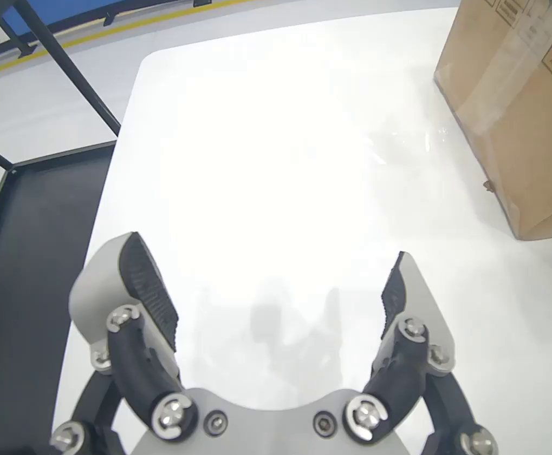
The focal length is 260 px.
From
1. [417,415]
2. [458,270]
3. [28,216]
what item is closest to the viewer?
[417,415]

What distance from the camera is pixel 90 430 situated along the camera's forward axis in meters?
0.062

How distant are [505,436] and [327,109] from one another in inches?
13.94

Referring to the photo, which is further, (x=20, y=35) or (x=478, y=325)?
(x=20, y=35)

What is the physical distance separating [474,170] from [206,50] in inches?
16.56

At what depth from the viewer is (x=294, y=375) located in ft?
0.642

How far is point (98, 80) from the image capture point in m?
1.536

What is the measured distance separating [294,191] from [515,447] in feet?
0.894

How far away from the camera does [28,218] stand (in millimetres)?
574

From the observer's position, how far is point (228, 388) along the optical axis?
195 millimetres

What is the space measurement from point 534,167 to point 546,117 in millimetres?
39

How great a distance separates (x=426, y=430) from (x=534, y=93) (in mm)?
265

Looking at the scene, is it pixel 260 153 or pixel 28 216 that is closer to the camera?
pixel 260 153

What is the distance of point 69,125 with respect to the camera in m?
1.335

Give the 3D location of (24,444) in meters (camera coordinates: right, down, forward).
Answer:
(-0.402, 0.346, 0.348)

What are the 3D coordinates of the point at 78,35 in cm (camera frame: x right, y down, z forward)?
(-148.7, -144.5, 186.2)

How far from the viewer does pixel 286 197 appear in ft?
0.906

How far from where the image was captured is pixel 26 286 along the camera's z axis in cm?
49.0

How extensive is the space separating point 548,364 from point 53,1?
288.0 cm

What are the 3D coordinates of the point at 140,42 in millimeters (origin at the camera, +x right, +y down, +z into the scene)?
(-898, -1227, 1687)

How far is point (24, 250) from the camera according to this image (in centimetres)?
53.3

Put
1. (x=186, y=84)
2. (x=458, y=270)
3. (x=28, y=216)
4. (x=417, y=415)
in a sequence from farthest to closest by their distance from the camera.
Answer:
(x=28, y=216), (x=186, y=84), (x=458, y=270), (x=417, y=415)

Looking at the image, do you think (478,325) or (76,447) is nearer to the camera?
(76,447)
